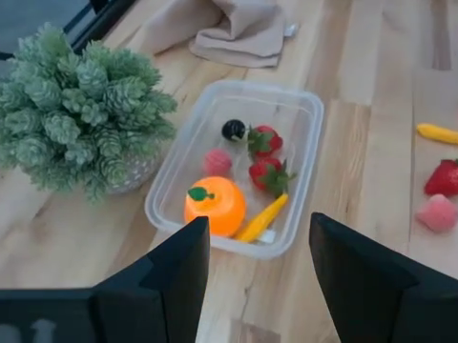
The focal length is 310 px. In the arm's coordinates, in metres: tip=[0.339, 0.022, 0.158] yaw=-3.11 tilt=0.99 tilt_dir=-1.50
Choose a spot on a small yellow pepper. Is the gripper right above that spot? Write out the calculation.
Small yellow pepper: at (257, 227)
Where the gripper would land: (254, 325)
Gap right in the image: about 0.005 m
Gap up in the image: about 0.078 m
Image right, in the arm's axes = (cos(yaw), sin(yaw)) = (cos(-3.11), sin(-3.11)) = (-1.000, -0.032)
Image up, in the arm's axes = (-sin(yaw), cos(yaw)) = (0.032, -1.000)
Move = gap right * image right + gap up * image up = 0.005 * (-1.000, -0.032) + 0.078 * (0.032, -1.000) = (-0.003, -0.078) m
Goal = tip + move = (0.339, 0.022) + (-0.003, -0.078) = (0.336, -0.056) m
Length of the move = sqrt((-0.003)^2 + (-0.078)^2) = 0.078 m
Lined up (within 0.02 m)? 0.078 >= 0.02, so no
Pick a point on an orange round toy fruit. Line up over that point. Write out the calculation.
Orange round toy fruit: at (214, 196)
Where the gripper would land: (254, 325)
Gap right in the image: about -0.029 m
Gap up in the image: about 0.087 m
Image right, in the arm's axes = (cos(yaw), sin(yaw)) = (cos(-3.11), sin(-3.11)) = (-1.000, -0.032)
Image up, in the arm's axes = (-sin(yaw), cos(yaw)) = (0.032, -1.000)
Move = gap right * image right + gap up * image up = -0.029 * (-1.000, -0.032) + 0.087 * (0.032, -1.000) = (0.032, -0.086) m
Goal = tip + move = (0.339, 0.022) + (0.032, -0.086) = (0.371, -0.064) m
Length of the move = sqrt(0.032^2 + (-0.086)^2) = 0.092 m
Already lined up (within 0.02 m)? 0.092 >= 0.02, so no
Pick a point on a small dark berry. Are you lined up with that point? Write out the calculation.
Small dark berry: at (233, 129)
Where the gripper would land: (254, 325)
Gap right in the image: about -0.014 m
Gap up in the image: about 0.184 m
Image right, in the arm's axes = (cos(yaw), sin(yaw)) = (cos(-3.11), sin(-3.11)) = (-1.000, -0.032)
Image up, in the arm's axes = (-sin(yaw), cos(yaw)) = (0.032, -1.000)
Move = gap right * image right + gap up * image up = -0.014 * (-1.000, -0.032) + 0.184 * (0.032, -1.000) = (0.020, -0.184) m
Goal = tip + move = (0.339, 0.022) + (0.020, -0.184) = (0.359, -0.162) m
Length of the move = sqrt(0.020^2 + (-0.184)^2) = 0.185 m
Lined up (within 0.02 m)? 0.185 >= 0.02, so no
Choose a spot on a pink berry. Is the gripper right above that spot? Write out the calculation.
Pink berry: at (437, 214)
Where the gripper would land: (254, 325)
Gap right in the image: about 0.156 m
Gap up in the image: about 0.077 m
Image right, in the arm's axes = (cos(yaw), sin(yaw)) = (cos(-3.11), sin(-3.11)) = (-1.000, -0.032)
Image up, in the arm's axes = (-sin(yaw), cos(yaw)) = (0.032, -1.000)
Move = gap right * image right + gap up * image up = 0.156 * (-1.000, -0.032) + 0.077 * (0.032, -1.000) = (-0.154, -0.082) m
Goal = tip + move = (0.339, 0.022) + (-0.154, -0.082) = (0.185, -0.060) m
Length of the move = sqrt((-0.154)^2 + (-0.082)^2) = 0.174 m
Lined up (within 0.02 m)? 0.174 >= 0.02, so no
